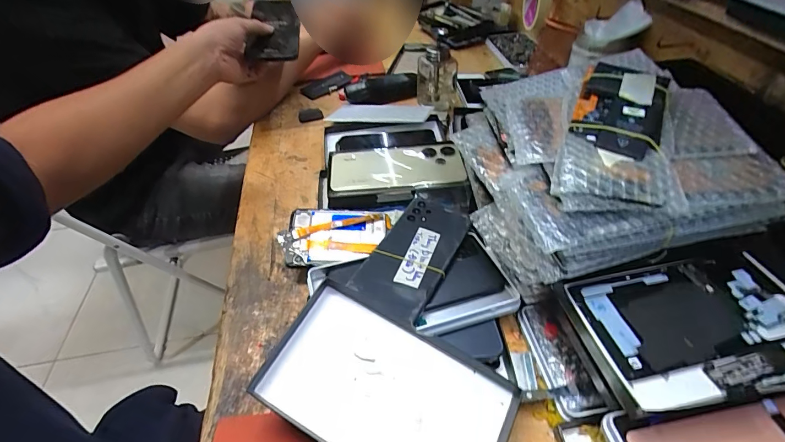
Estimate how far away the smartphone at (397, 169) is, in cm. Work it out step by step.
Edge pixels: (329, 173), (463, 163)
Real size parallel to the image plane ≈ 17.5 cm
Size in the image = √((463 − 329)² + (173 − 163)²) = 134 px
Focal length ≈ 380 px
Distance from the camera = focal length × real size ÷ size in the image = 380 × 17.5 ÷ 134 = 49.6 cm
